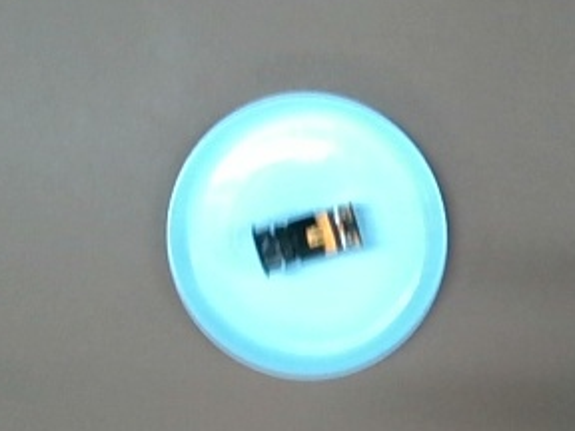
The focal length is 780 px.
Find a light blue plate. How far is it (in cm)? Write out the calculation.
Pixel: (294, 154)
Endpoints: (307, 92), (307, 378)
Span in the image = 378 - 92 = 286 px
Physical span ~ 18.9 cm
Distance = focal length * physical span / span in the image = 780 * 18.9 / 286 = 51.5 cm
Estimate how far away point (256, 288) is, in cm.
53.0
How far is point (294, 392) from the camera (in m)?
0.549
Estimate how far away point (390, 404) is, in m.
0.549
